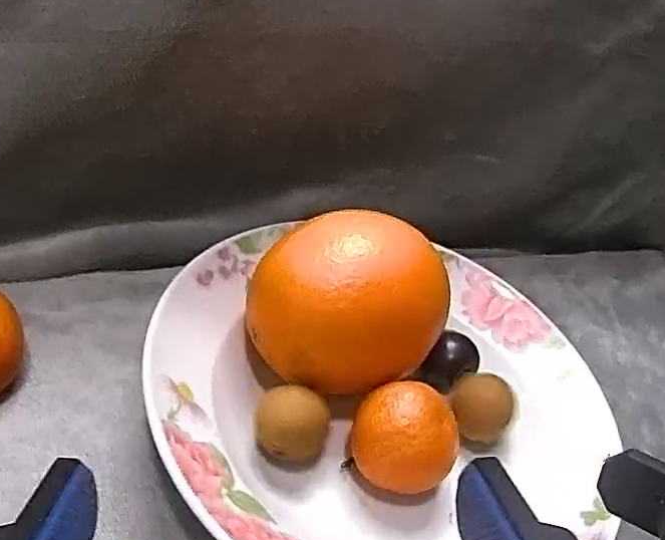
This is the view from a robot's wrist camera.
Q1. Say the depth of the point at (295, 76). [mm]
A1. 232 mm.

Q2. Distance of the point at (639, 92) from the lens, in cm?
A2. 32.1 cm.

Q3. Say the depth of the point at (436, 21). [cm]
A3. 24.3 cm.

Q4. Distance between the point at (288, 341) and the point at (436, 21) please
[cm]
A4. 14.8 cm.

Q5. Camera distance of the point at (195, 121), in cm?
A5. 22.8 cm.

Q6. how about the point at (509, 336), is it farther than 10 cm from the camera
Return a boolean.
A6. True

